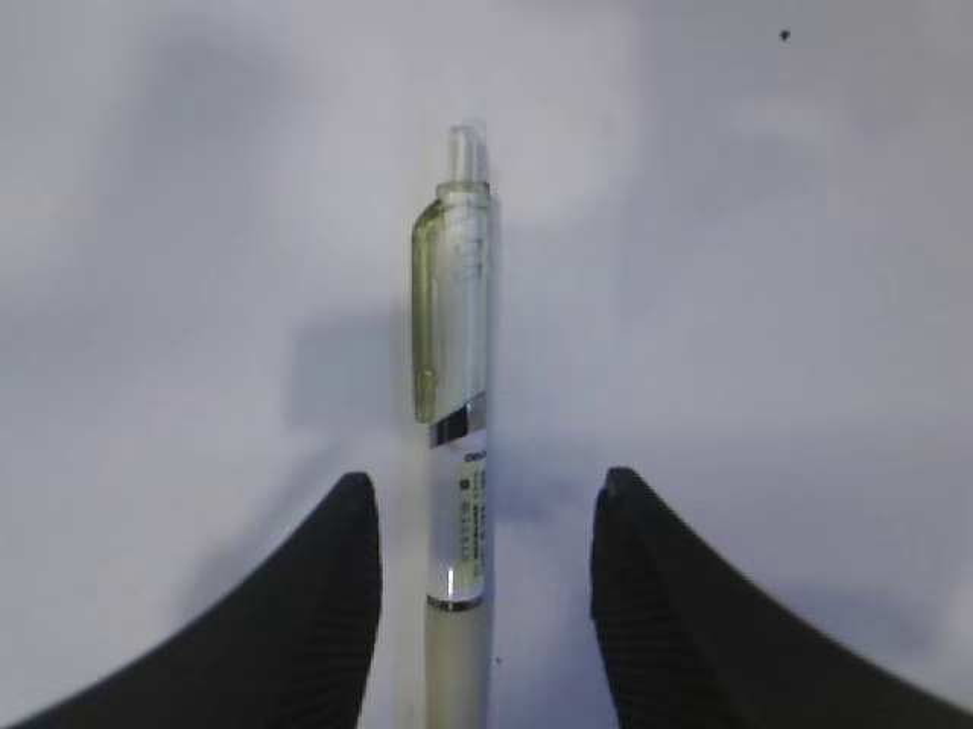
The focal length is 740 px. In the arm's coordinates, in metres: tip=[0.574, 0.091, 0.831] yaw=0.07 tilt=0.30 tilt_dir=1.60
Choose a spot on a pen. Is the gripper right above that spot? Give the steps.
Pen: pixel (461, 442)
Spot straight below the gripper: (477, 445)
Gap right in the picture ≈ -0.003 m
Gap up in the picture ≈ 0.000 m
Picture right, in the arm's axes = (cos(yaw), sin(yaw)) = (cos(0.07), sin(0.07)) = (0.998, 0.070)
Picture up, in the arm's axes = (-sin(yaw), cos(yaw)) = (-0.070, 0.998)
Move = gap right × picture right + gap up × picture up = -0.003 × (0.998, 0.070) + 0.000 × (-0.070, 0.998) = (-0.003, 0.000) m
Goal = tip + move = (0.574, 0.091) + (-0.003, 0.000) = (0.571, 0.091) m
Distance to move = √((-0.003)² + 0.000²) = 0.003 m
Lined up (within 0.02 m)? 0.003 < 0.02, so yes
